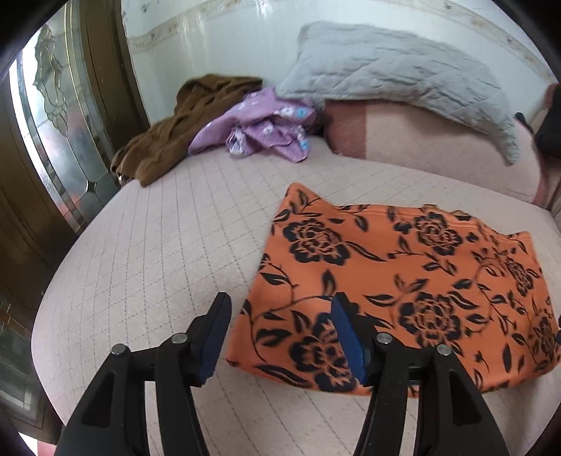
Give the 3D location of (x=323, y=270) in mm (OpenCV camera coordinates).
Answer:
(43, 30, 210)

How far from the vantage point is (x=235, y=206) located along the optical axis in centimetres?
34.5

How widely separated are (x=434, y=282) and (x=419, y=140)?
1.240 ft

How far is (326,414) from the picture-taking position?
0.465 ft

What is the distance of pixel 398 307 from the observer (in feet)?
0.59

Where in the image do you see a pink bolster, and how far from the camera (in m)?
(421, 147), 0.396 m

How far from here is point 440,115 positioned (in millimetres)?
302

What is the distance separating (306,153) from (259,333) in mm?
359

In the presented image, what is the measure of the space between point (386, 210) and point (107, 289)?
0.44 m

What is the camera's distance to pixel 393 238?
247 mm

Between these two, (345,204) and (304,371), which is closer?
(304,371)

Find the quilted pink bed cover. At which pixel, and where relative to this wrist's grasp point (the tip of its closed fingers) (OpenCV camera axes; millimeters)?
[168, 246], offset (-171, -27, 169)

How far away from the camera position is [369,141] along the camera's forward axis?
0.44 metres

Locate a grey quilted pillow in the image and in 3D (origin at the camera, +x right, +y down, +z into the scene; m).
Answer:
[396,74], at (0.230, -0.329, 0.282)

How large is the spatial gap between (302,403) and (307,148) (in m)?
0.42

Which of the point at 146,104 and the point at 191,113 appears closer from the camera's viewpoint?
the point at 191,113

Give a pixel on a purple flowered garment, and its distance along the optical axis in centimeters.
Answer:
(259, 130), 40.0 centimeters

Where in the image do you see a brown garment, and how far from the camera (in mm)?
[168,140], 455 mm

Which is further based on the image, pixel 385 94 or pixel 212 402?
pixel 385 94

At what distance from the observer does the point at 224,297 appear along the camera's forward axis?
0.11 meters

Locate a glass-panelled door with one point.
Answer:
(60, 140)

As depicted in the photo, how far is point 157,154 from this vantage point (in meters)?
0.44

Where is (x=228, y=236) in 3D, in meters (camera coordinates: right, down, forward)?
(-0.074, -0.007, 0.301)
